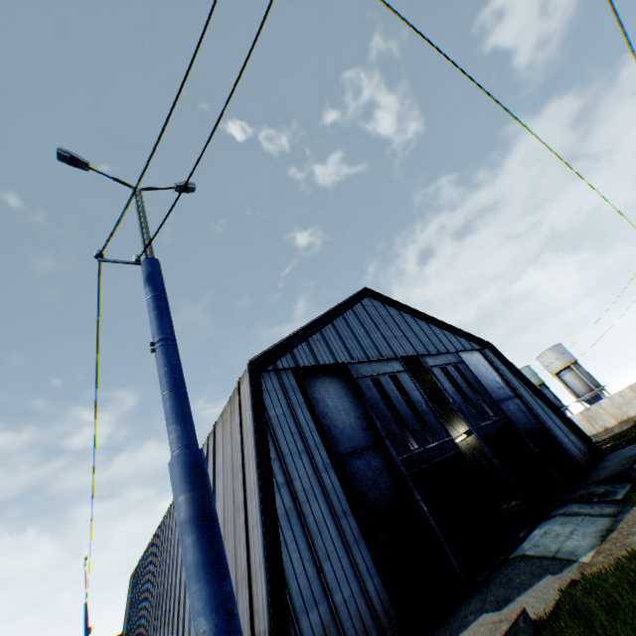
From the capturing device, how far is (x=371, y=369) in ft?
59.9

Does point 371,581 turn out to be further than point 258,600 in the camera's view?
Yes

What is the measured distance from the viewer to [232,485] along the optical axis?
13.3 m

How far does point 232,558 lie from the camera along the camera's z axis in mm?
11867

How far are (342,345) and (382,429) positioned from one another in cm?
538

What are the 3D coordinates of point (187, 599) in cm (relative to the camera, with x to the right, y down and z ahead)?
(-666, 1437, 1622)

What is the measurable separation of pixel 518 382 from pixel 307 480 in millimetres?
22070

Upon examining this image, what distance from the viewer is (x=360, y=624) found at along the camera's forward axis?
32.0 ft

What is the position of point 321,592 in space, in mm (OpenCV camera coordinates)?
(108, 8512, 9852)

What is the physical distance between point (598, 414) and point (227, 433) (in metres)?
46.0

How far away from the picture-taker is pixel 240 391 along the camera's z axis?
1459 cm

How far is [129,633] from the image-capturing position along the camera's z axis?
108 feet

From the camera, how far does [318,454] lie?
42.9 feet

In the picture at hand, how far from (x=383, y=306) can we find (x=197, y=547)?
75.2 feet

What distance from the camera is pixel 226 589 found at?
7.49ft

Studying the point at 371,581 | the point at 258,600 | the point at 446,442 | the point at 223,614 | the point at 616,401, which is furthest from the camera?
the point at 616,401

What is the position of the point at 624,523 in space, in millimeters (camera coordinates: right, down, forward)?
(12284, 8223, 12742)

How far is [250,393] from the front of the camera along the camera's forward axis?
43.2ft

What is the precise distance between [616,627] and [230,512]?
11.8 metres

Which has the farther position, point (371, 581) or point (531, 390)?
point (531, 390)

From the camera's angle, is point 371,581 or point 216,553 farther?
point 371,581

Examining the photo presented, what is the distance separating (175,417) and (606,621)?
33.1 ft

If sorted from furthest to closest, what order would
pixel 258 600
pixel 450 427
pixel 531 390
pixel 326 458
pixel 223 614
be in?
pixel 450 427
pixel 531 390
pixel 326 458
pixel 258 600
pixel 223 614
